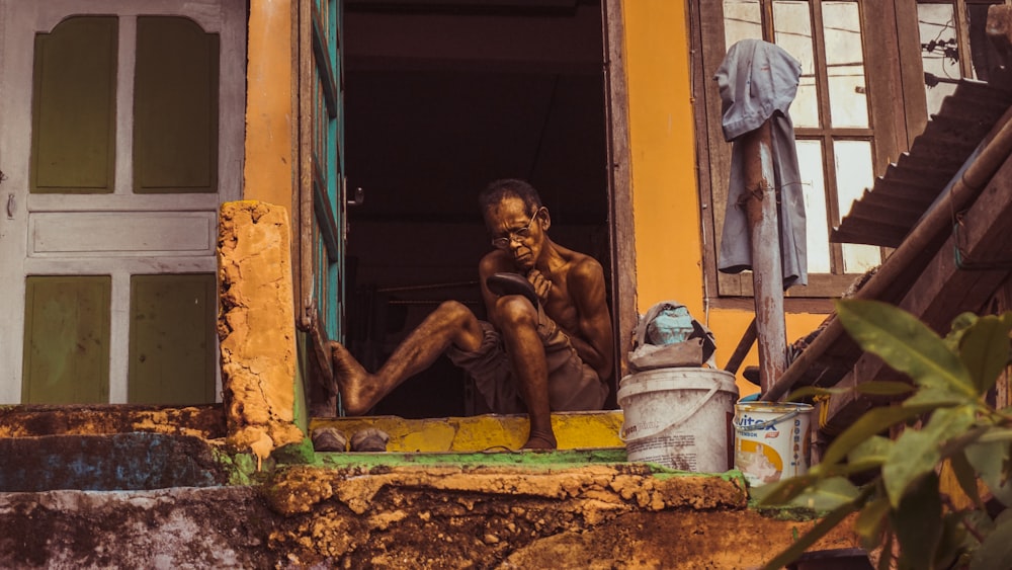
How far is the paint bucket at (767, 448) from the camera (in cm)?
420.3
